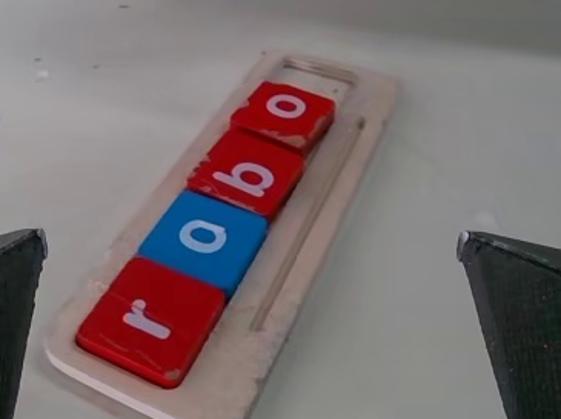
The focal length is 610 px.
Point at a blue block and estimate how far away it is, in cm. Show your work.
Pixel: (206, 240)
Endpoints: (162, 218), (253, 259)
Apparent size = sqrt((253 - 162)**2 + (259 - 218)**2) = 100 px
Actual size ~ 3.1 cm
Depth = focal length * actual size / apparent size = 610 * 3.1 / 100 = 18.9 cm
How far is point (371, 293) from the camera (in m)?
0.18
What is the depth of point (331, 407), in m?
0.16
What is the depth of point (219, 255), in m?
0.18
